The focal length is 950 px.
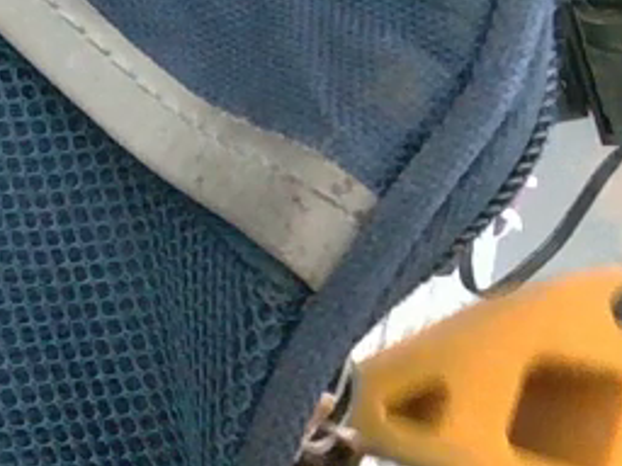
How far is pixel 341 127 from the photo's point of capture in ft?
0.297

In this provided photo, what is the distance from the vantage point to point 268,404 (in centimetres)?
8.1

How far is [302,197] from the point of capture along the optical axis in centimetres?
9.1

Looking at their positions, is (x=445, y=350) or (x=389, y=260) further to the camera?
(x=445, y=350)

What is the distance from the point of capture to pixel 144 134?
0.332 ft

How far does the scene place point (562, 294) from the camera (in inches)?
4.04

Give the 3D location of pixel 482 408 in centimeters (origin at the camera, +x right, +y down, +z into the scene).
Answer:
(1.7, 1.8, 9.9)

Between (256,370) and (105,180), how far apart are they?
0.034 m

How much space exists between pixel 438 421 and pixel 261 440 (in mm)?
27

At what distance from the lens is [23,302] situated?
10.3 centimetres

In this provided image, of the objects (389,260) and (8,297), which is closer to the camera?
(389,260)

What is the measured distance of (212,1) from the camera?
101 millimetres

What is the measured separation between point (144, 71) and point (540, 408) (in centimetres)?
5.6

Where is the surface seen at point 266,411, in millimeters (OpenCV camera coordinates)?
(-4, 15, 81)

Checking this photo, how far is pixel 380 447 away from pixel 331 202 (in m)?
0.029

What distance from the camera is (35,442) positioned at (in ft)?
0.336
